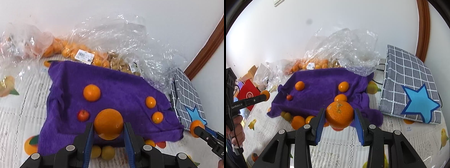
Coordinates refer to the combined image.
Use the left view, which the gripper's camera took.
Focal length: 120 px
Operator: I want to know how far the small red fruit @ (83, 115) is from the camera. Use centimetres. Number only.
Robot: 22
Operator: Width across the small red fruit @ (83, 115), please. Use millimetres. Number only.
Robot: 24
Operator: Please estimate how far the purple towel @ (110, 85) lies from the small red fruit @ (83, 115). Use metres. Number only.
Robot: 0.15
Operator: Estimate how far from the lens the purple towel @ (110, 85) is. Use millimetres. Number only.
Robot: 344
